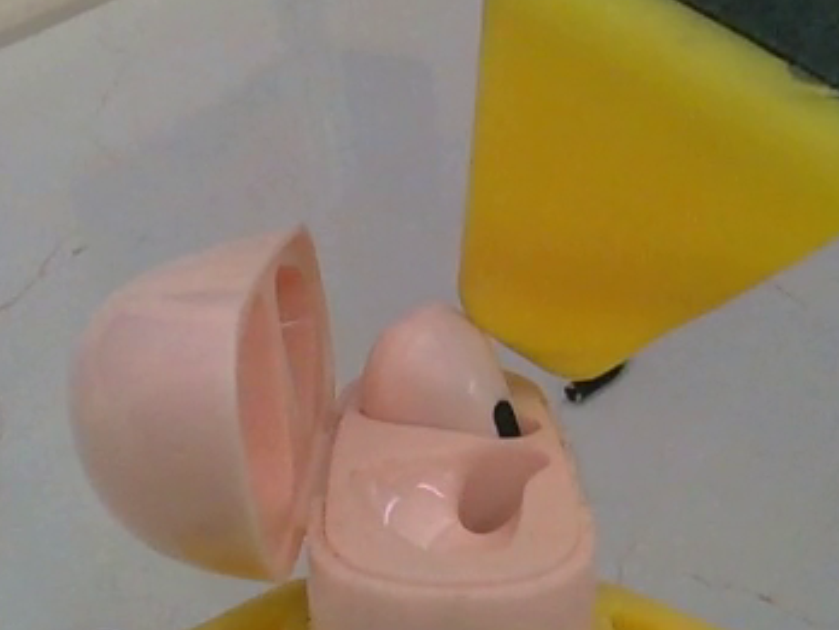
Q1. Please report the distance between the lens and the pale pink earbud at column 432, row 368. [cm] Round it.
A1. Maybe 8 cm.

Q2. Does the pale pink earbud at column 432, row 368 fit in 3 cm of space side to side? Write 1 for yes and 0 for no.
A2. 1

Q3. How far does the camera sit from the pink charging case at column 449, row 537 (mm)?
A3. 68 mm, roughly.

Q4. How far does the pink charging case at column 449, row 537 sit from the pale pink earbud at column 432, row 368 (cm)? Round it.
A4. The distance is about 2 cm.

